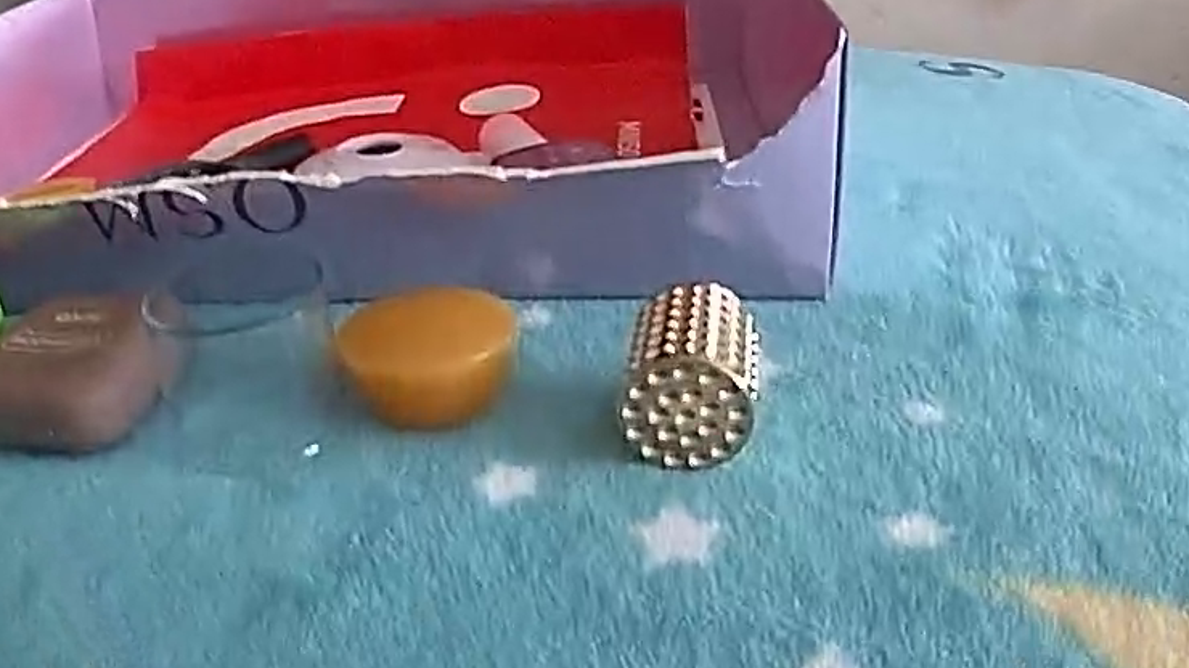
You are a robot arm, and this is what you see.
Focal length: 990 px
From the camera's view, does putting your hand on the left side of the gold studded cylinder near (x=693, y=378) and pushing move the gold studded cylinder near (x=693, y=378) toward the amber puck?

no

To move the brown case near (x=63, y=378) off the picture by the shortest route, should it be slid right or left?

left

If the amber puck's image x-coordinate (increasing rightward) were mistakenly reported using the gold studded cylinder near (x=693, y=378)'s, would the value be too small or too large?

too large

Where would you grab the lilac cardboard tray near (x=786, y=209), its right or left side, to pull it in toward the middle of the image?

left

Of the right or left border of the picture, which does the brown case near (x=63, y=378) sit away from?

right

